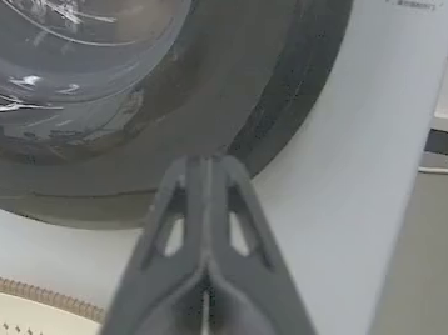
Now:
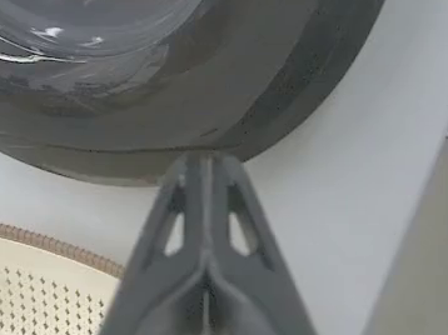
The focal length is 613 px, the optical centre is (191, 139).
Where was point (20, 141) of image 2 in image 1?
[3, 190]
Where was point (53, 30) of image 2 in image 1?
[31, 79]
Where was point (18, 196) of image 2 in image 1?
[4, 248]
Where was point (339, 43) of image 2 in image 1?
[305, 76]
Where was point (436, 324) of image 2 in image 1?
out of view
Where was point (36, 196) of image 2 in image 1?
[22, 247]
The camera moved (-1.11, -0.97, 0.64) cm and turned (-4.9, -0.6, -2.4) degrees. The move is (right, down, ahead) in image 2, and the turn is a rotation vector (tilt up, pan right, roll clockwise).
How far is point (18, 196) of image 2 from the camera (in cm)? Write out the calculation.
Same point in image 1: (4, 248)
Lens distortion: small
Without the rotation = (4, 248) rotated by (4.9, 0.6, 2.4) degrees = (10, 187)
Shift in y = 187 − 196 = -9 px, too small to triangulate
Depth by eye ≈ 63.4 cm
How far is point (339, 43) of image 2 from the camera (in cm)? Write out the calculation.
Same point in image 1: (305, 76)
Lens distortion: small
Without the rotation = (305, 76) rotated by (4.9, 0.6, 2.4) degrees = (317, 27)
Shift in x = 317 − 339 = -22 px
Pixels from centre = 317 − 191 = 126 px
Depth = (focal length × move right − pixels from centre × move ahead) / shift = (613 × (-1.11) − 126 × 0.64) / (-22) = (-680.43 − 80.64) / (-22) = -761.07 / (-22) = 34.6 cm
